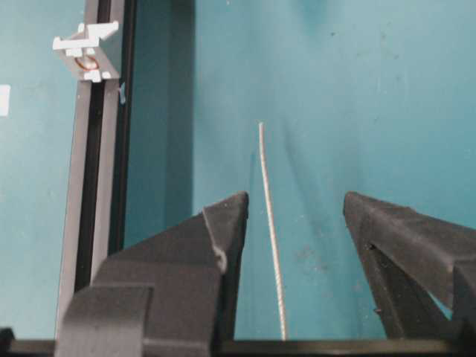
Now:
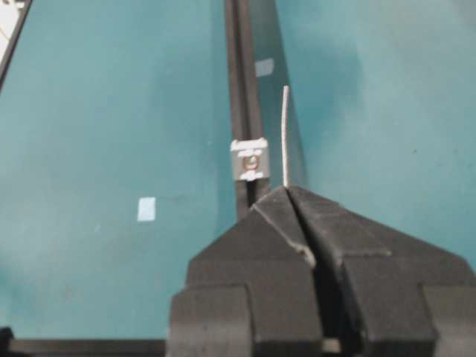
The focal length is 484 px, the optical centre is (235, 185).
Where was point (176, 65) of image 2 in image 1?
out of view
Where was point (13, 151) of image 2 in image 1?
out of view
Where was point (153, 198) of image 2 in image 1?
[8, 87]
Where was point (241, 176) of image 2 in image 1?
[84, 76]
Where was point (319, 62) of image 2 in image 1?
out of view
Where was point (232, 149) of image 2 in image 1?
[54, 48]
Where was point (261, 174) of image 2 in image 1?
[108, 74]
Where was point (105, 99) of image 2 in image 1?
out of view
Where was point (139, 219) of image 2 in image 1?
out of view
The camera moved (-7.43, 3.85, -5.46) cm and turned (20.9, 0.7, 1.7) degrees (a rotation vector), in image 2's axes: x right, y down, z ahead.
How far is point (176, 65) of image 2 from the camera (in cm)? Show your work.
In image 1: out of view, so can't triangulate
Estimated depth ≈ 40.4 cm
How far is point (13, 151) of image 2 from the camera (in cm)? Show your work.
In image 1: out of view, so can't triangulate
Estimated depth ≈ 35.5 cm
